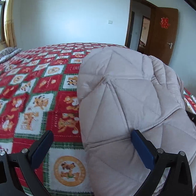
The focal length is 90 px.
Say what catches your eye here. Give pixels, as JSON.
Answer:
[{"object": "pale grey quilted padded coat", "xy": [129, 98]}, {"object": "open wooden door", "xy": [162, 34]}]

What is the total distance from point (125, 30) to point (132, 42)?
1.932 meters

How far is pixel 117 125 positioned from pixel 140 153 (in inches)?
1.76

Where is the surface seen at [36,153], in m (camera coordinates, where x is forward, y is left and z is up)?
(0.055, 0.052, -0.047)

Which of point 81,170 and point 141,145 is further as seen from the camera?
point 81,170

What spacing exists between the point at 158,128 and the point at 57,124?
0.598 ft

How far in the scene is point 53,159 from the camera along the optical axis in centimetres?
11.4

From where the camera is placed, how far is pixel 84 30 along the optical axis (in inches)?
61.72

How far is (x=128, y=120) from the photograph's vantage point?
11.0cm

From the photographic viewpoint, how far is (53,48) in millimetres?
746

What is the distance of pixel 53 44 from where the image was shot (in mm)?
1582

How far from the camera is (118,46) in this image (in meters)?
0.973

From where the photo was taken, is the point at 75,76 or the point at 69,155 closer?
the point at 69,155

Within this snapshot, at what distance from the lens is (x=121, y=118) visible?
110 millimetres

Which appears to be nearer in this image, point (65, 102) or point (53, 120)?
point (53, 120)

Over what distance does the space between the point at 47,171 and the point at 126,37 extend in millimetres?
2455

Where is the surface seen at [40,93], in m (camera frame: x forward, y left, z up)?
(0.232, 0.166, 0.015)

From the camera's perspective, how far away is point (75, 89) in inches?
10.07
